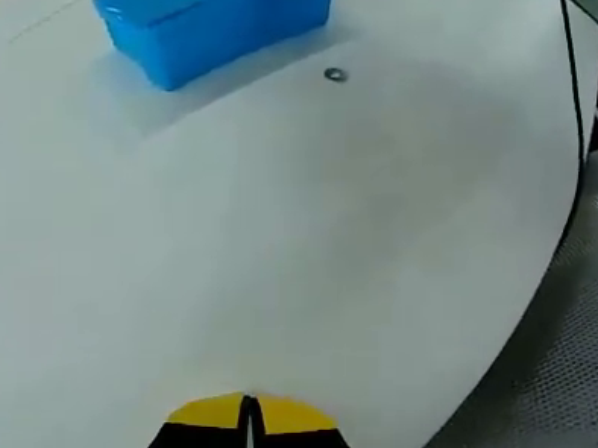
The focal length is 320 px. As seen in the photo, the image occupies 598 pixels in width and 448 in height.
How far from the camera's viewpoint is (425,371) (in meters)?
0.13

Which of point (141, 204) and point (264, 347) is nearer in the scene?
point (264, 347)

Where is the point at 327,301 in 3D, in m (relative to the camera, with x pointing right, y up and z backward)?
(0.013, -0.035, -0.142)

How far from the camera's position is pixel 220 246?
0.15 metres

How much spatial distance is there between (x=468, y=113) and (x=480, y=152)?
0.04 meters

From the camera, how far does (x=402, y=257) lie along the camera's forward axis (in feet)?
0.50

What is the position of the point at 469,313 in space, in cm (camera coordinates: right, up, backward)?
(8.9, -4.4, -14.4)

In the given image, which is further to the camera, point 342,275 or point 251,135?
point 251,135

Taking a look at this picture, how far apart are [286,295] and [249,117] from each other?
0.11 m

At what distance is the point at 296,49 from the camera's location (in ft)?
0.72

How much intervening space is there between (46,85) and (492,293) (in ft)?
1.21

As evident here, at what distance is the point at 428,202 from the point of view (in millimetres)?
169

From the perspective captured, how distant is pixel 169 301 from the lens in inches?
5.33

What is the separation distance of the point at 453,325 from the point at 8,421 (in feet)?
0.80

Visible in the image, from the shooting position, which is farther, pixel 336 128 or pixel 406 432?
pixel 336 128

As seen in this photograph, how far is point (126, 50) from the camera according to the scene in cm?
19.5

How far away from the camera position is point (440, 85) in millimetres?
218
